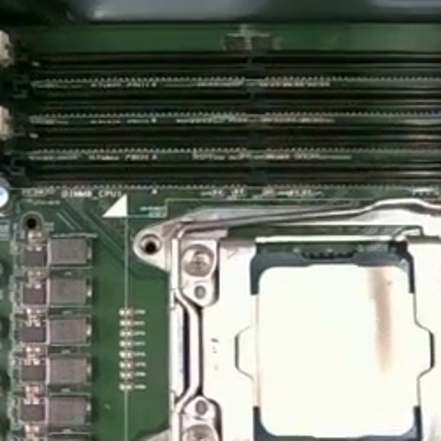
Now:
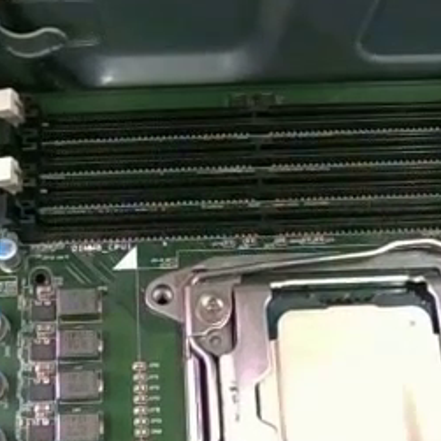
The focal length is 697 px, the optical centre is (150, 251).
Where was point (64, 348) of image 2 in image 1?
[54, 296]
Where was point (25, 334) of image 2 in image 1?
[17, 279]
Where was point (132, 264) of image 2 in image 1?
[122, 212]
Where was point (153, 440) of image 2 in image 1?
[137, 382]
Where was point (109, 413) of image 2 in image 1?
[97, 356]
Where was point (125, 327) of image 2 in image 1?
[113, 274]
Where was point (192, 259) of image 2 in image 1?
[181, 208]
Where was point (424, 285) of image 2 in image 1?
[405, 245]
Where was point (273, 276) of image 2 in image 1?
[258, 231]
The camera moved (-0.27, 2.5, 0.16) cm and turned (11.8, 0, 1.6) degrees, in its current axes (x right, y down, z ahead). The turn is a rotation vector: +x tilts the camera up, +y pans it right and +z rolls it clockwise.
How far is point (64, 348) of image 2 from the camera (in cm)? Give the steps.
In image 1: (54, 296)
Lens distortion: small
Without the rotation = (54, 296) rotated by (-11.8, 0, -1.6) degrees = (54, 447)
Disparity in y = 447 - 348 = 99 px
Pixels from centre = 447 - 251 = 196 px
Depth = (focal length * move down - pixels from centre * move ahead) / disparity = (697 * 2.5 - 196 * 0.16) / 99 = (1742.5 - 31.36) / 99 = 1711.14 / 99 = 17.3 cm
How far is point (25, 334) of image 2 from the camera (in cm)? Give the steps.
In image 1: (17, 279)
Lens distortion: small
Without the rotation = (17, 279) rotated by (-11.8, 0, -1.6) degrees = (16, 430)
Disparity in y = 430 - 334 = 96 px
Pixels from centre = 430 - 251 = 179 px
Depth = (focal length * move down - pixels from centre * move ahead) / disparity = (697 * 2.5 - 179 * 0.16) / 96 = (1742.5 - 28.64) / 96 = 1713.86 / 96 = 17.9 cm
